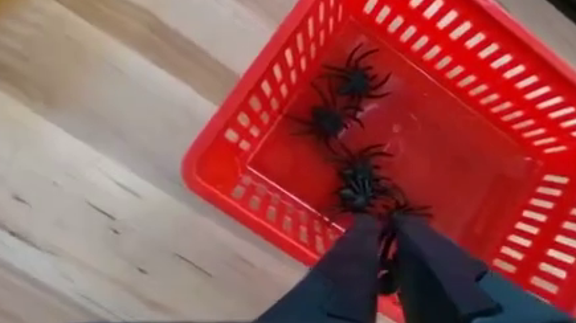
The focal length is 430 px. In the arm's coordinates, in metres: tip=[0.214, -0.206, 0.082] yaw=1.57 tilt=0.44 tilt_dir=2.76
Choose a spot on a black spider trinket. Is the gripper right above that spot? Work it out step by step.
Black spider trinket: at (368, 191)
Where the gripper would land: (340, 207)
Gap right in the image ≈ 0.013 m
Gap up in the image ≈ 0.008 m
Image right, in the arm's axes = (cos(yaw), sin(yaw)) = (cos(1.57), sin(1.57)) = (0.001, 1.000)
Image up, in the arm's axes = (-sin(yaw), cos(yaw)) = (-1.000, 0.001)
Move = gap right × image right + gap up × image up = 0.013 × (0.001, 1.000) + 0.008 × (-1.000, 0.001) = (-0.008, 0.013) m
Goal = tip + move = (0.214, -0.206) + (-0.008, 0.013) = (0.206, -0.193) m
Length of the move = √((-0.008)² + 0.013²) = 0.015 m
Lined up (within 0.02 m)? 0.015 < 0.02, so yes
